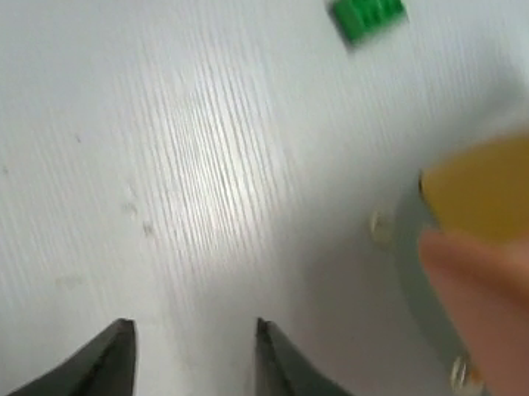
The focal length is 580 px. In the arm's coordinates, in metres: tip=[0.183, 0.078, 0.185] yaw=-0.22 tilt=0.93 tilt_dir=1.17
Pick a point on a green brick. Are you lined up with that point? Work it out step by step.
Green brick: at (367, 5)
Where the gripper would land if lowered straight down: (133, 307)
Gap right in the picture: about 0.130 m
Gap up in the picture: about 0.177 m
Picture right, in the arm's axes = (cos(yaw), sin(yaw)) = (cos(-0.22), sin(-0.22)) = (0.976, -0.218)
Picture up, in the arm's axes = (-sin(yaw), cos(yaw)) = (0.218, 0.976)
Move = gap right * picture right + gap up * picture up = 0.130 * (0.976, -0.218) + 0.177 * (0.218, 0.976) = (0.165, 0.144) m
Target = tip + move = (0.183, 0.078) + (0.165, 0.144) = (0.348, 0.222) m
Distance to move = sqrt(0.165^2 + 0.144^2) = 0.219 m
Lined up (within 0.02 m)? 0.219 >= 0.02, so no
